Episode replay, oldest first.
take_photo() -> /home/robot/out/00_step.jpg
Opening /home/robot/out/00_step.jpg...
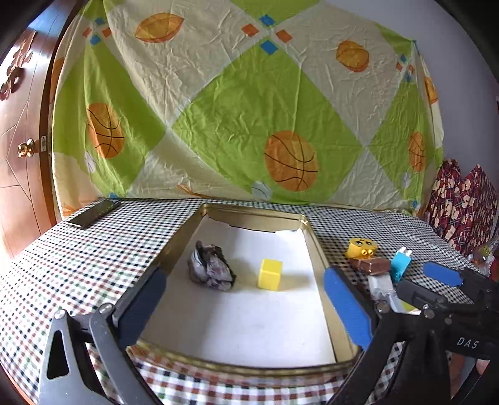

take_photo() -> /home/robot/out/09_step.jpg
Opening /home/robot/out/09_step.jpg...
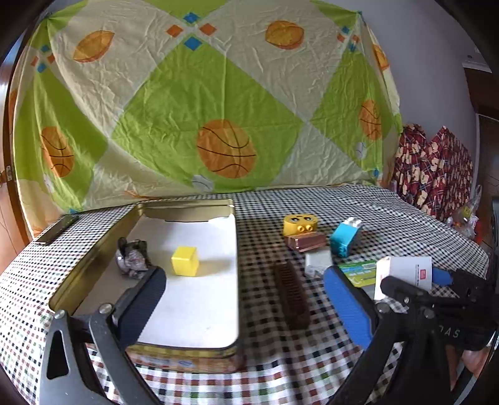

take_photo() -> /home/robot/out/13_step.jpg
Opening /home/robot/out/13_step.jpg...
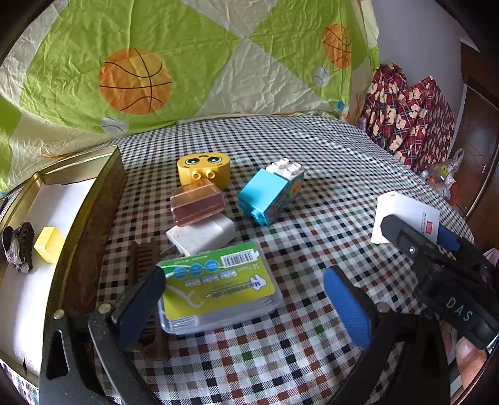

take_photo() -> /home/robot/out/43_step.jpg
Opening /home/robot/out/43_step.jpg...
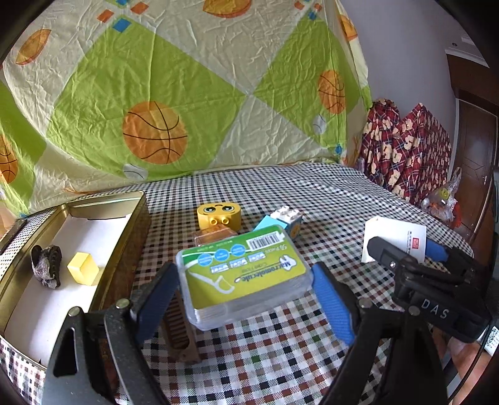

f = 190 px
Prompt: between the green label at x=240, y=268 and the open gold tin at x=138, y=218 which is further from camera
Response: open gold tin

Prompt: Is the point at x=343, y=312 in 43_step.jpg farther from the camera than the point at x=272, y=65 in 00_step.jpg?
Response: No

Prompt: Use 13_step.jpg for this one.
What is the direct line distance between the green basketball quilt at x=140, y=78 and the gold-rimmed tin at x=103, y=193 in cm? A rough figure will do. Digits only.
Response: 28

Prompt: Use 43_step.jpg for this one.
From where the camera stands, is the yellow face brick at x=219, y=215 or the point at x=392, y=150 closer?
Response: yellow face brick at x=219, y=215

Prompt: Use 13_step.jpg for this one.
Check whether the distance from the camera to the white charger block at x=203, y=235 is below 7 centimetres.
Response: No

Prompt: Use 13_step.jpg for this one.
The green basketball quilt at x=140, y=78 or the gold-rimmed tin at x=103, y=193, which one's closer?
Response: gold-rimmed tin

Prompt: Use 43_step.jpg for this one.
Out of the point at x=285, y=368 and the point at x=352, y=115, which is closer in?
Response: point at x=285, y=368

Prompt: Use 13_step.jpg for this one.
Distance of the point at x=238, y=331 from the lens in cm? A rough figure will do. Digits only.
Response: 11

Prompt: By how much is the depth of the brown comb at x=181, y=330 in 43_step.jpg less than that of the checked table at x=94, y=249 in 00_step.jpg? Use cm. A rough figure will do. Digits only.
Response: 13

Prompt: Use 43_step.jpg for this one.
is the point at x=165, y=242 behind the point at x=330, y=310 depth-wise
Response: Yes

